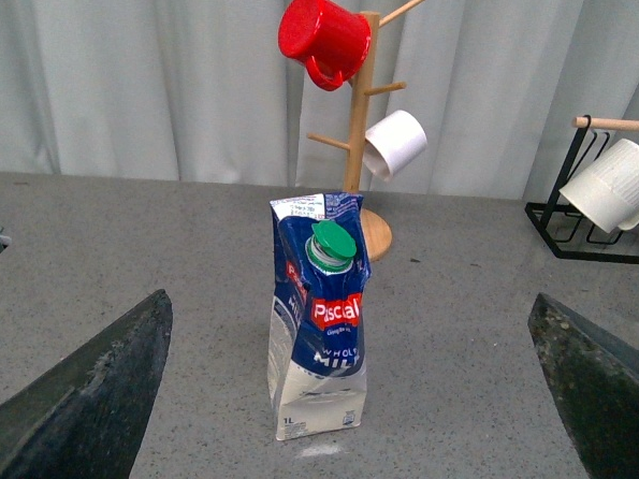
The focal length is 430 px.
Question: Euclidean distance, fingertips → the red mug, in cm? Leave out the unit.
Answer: 36.0

